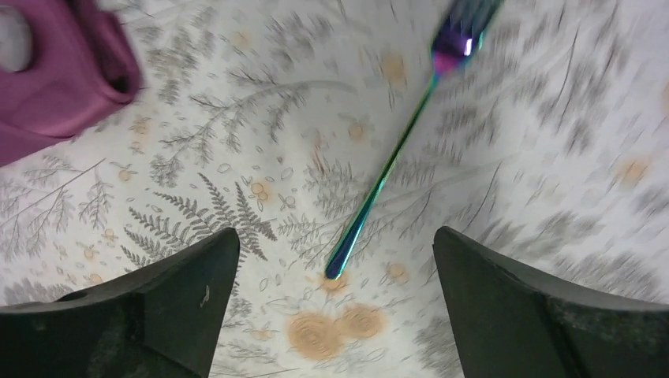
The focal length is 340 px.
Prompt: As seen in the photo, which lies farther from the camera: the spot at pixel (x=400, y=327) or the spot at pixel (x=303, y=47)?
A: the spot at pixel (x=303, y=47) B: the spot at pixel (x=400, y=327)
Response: B

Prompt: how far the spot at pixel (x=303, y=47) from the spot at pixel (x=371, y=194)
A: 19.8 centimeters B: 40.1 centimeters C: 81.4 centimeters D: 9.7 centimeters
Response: D

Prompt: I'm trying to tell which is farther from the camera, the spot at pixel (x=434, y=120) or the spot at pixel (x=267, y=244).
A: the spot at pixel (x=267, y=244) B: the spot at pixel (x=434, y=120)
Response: A

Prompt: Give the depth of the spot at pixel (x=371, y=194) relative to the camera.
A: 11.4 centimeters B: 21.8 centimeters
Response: B

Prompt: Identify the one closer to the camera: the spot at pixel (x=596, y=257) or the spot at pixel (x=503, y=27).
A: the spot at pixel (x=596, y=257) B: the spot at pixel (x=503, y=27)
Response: B

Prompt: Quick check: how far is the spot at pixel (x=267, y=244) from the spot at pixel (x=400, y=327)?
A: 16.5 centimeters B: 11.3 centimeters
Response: B

